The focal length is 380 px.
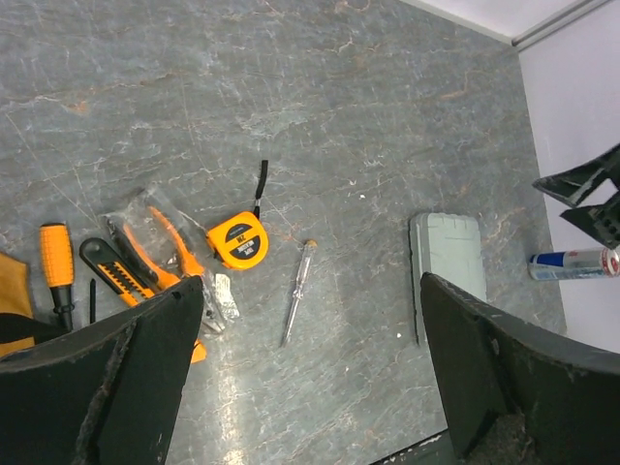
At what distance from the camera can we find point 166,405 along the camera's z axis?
112 millimetres

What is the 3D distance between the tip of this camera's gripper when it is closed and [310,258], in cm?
32.2

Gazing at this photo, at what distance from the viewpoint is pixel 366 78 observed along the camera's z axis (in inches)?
22.82

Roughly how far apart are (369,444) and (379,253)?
251mm

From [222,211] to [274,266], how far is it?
0.292 feet

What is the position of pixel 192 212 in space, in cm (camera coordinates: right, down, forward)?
(-13.4, -2.3, 41.2)

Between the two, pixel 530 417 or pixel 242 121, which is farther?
pixel 242 121

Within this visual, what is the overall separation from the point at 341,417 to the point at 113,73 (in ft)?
1.54

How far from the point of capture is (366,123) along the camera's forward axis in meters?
0.57

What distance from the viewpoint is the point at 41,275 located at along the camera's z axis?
13.15 inches

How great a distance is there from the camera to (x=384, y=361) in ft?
1.70

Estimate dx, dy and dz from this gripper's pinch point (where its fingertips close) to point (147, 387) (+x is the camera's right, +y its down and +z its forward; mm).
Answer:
(-42, 21, -49)

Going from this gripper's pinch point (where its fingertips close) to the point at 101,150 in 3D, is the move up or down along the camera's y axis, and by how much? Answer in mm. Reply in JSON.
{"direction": "up", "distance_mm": 102}

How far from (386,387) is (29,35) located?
0.56m

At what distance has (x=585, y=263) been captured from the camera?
652 millimetres

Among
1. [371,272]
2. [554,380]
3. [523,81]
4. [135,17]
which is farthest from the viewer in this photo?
[523,81]

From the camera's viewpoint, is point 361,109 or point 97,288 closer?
point 97,288

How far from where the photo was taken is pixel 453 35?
720 millimetres

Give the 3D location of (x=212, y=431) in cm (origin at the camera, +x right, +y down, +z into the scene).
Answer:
(-10.7, 20.5, 38.9)

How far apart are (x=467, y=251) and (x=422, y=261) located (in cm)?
8.0

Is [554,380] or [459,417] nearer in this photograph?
[554,380]

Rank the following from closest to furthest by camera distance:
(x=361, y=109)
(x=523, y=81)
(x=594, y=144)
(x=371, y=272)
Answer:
(x=371, y=272)
(x=361, y=109)
(x=594, y=144)
(x=523, y=81)

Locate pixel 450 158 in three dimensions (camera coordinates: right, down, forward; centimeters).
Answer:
(23.5, -13.1, 65.8)

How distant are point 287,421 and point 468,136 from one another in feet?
1.87

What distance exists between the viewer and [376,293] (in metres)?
0.53

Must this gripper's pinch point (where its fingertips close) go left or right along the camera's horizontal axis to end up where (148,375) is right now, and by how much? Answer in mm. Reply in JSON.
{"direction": "left", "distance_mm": 42}

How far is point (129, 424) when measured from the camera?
0.09 metres
